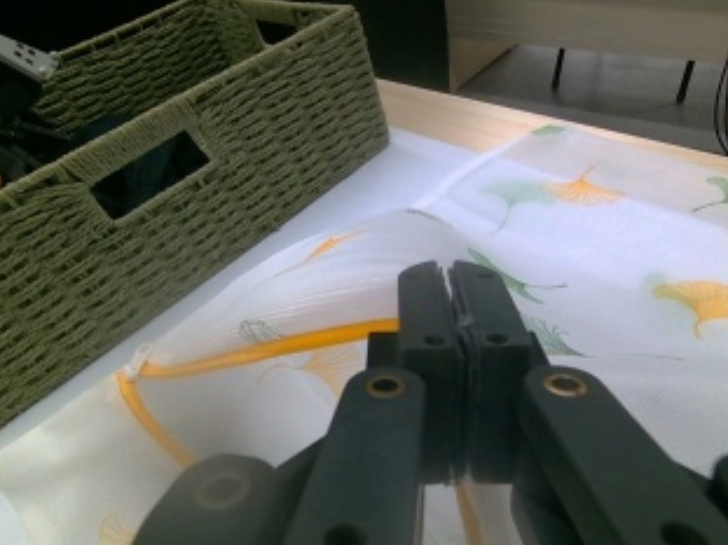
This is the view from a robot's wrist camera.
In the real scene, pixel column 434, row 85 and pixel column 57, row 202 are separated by 1.219 m, point to point.
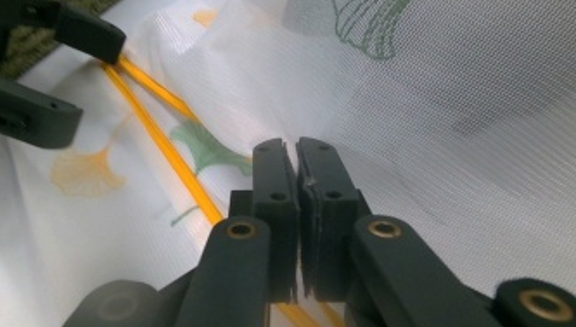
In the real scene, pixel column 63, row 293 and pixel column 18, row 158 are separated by 0.107 m, point to point.
